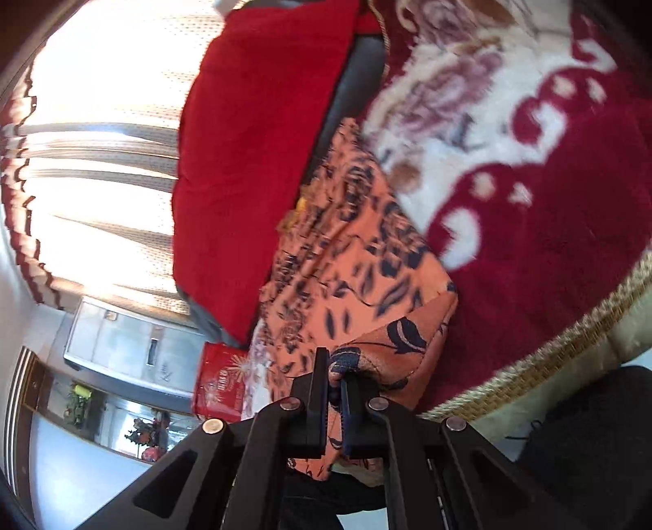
Between the spot at (292, 171) and the spot at (399, 358), the more distant from the lens is the spot at (292, 171).
Between the spot at (351, 75) and the spot at (188, 146), the nearer to the camera turns out to be the spot at (351, 75).
The distance from the camera to the spot at (190, 143) is 641 mm.
The distance between the lens and the spot at (179, 336) is 1452 mm.
The 3D distance between the spot at (461, 220) and the spot at (188, 146) comes to 869 mm.
From the look of it, the spot at (461, 220) is 144 mm from the camera.
